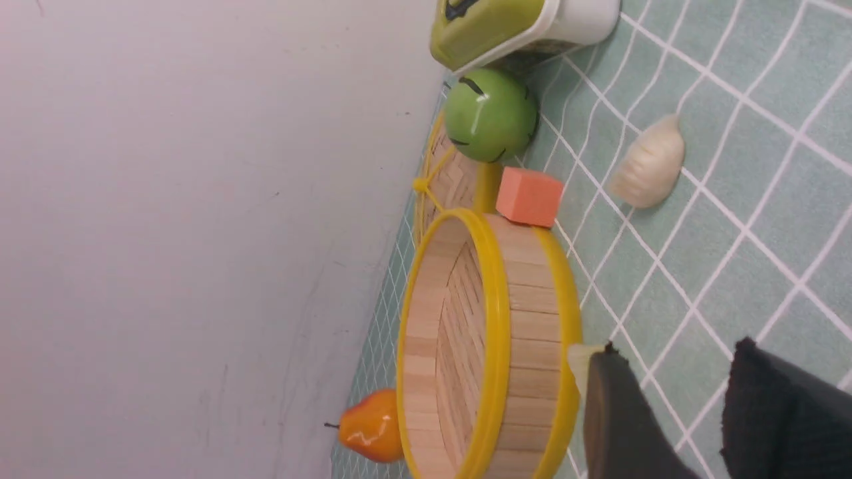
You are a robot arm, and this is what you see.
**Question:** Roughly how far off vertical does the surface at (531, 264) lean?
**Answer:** about 2°

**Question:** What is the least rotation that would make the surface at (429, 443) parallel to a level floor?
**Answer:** about 86°

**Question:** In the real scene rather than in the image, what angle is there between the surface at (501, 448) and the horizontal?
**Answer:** about 87°

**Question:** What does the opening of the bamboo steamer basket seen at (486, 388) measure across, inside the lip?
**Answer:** about 0.218 m

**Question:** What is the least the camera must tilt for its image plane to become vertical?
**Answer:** about 18°

